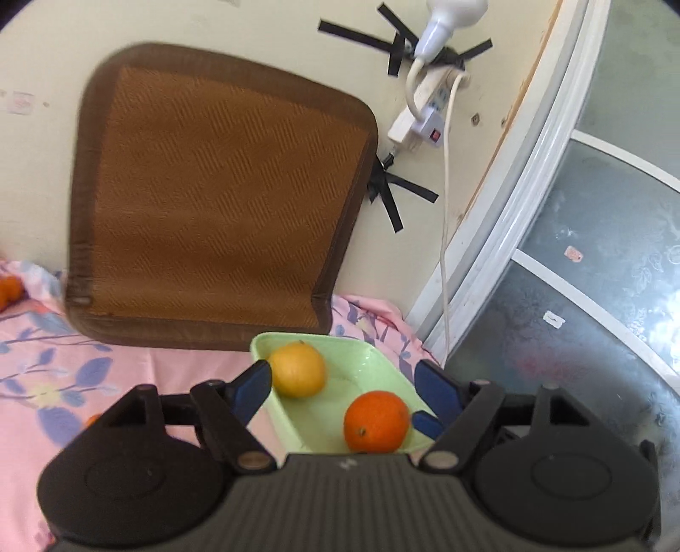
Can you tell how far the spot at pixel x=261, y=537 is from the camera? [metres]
0.038m.
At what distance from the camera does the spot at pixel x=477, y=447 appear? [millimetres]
63mm.
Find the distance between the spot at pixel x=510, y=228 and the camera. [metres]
0.529m.
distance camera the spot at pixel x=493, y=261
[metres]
0.549m.
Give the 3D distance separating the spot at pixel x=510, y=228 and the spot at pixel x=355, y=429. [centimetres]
46.7cm.
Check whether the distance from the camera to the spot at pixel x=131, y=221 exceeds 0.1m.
Yep.
